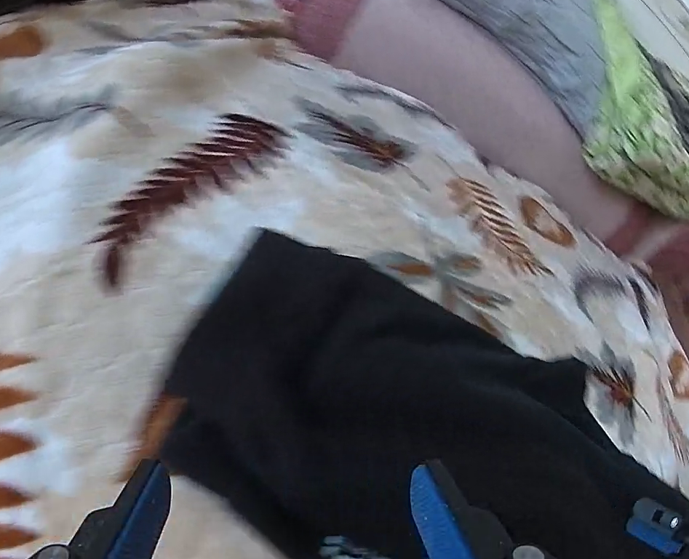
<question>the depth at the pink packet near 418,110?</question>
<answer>I can't see the pink packet here.</answer>
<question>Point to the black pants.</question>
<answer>366,384</answer>
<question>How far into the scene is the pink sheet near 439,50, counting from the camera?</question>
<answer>65.2 cm</answer>
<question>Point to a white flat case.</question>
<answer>There isn't a white flat case in this view.</answer>
